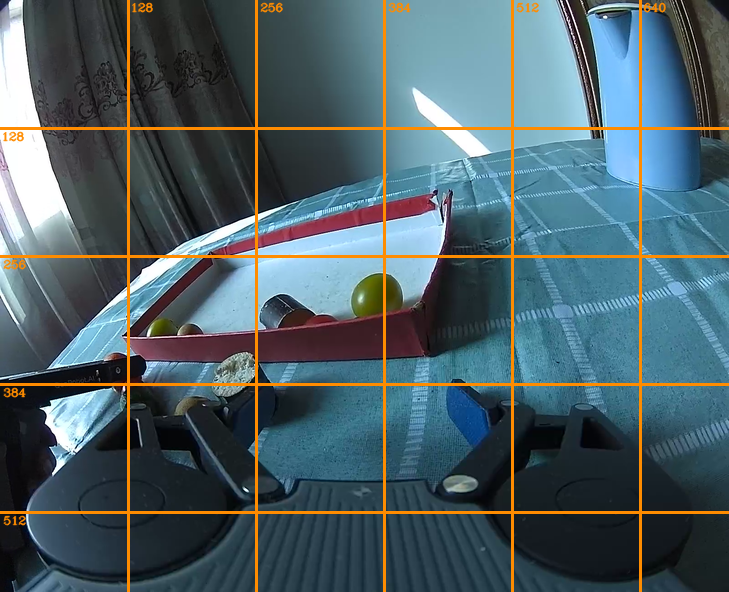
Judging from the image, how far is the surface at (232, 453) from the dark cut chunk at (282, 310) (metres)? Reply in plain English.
Around 0.165 m.
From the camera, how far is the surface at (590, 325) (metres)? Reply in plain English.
Its depth is about 0.164 m.
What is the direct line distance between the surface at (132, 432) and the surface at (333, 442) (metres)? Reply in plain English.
About 0.109 m.
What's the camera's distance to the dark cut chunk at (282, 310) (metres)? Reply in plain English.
Roughly 0.227 m.
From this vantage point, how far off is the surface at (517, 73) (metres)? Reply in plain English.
Maybe 0.746 m.
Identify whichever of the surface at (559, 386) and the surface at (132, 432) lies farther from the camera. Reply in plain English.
The surface at (559, 386) is more distant.
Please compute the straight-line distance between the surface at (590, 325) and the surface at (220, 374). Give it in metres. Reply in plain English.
It's about 0.224 m.
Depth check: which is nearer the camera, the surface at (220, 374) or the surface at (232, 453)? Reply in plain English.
The surface at (232, 453) is closer to the camera.
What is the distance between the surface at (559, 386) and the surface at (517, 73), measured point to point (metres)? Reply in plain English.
Straight line: 0.997 m.
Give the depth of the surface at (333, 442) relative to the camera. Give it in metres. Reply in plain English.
0.164 m or so.
